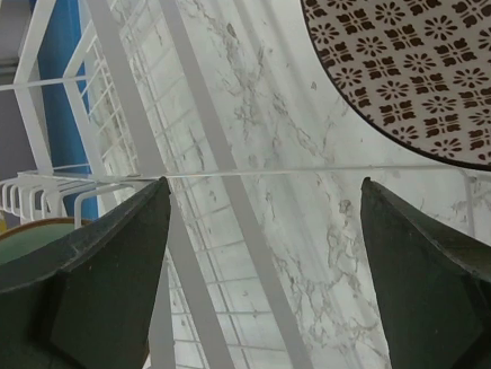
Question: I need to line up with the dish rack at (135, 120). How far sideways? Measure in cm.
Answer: 8.0 to the left

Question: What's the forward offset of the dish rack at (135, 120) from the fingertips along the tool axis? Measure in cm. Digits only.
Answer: 9.9

